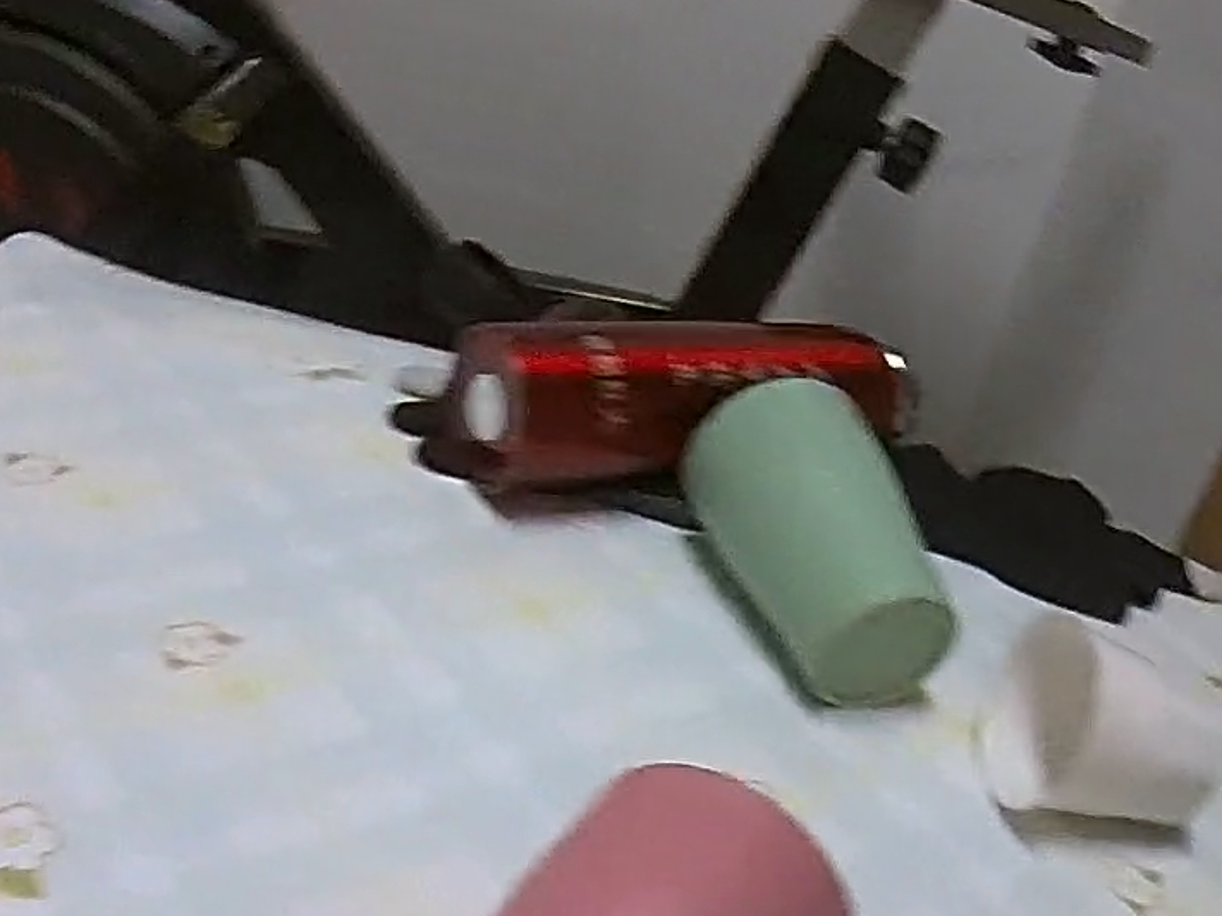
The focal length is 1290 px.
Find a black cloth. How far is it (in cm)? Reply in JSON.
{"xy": [1050, 525], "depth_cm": 54.3}
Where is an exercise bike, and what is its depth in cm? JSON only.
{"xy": [174, 61], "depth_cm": 81.5}
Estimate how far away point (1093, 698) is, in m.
0.360
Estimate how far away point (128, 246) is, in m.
0.886
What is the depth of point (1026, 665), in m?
0.405
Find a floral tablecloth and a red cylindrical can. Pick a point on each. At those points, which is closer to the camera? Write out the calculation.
Floral tablecloth: at (277, 593), depth ≈ 39.7 cm
Red cylindrical can: at (672, 396), depth ≈ 45.8 cm
Comparison: 39.7 < 45.8
Closer: floral tablecloth
